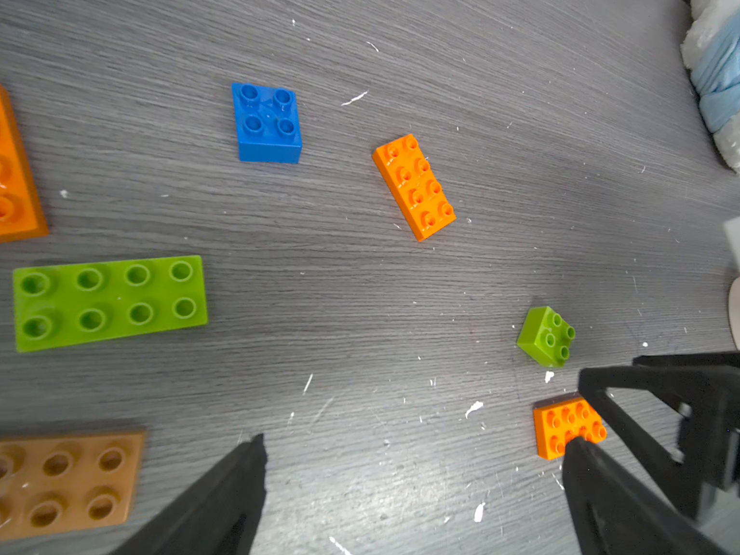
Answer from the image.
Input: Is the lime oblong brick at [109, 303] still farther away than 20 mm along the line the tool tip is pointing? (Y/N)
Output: Y
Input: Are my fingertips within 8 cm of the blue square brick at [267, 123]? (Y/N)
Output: N
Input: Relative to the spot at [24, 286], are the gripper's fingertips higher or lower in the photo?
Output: lower
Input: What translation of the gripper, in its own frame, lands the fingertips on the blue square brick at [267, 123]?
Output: left: 75 mm / up: 80 mm / forward: 126 mm
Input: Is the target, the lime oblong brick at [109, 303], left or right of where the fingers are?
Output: left
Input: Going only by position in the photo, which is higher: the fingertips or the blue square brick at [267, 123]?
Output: the blue square brick at [267, 123]
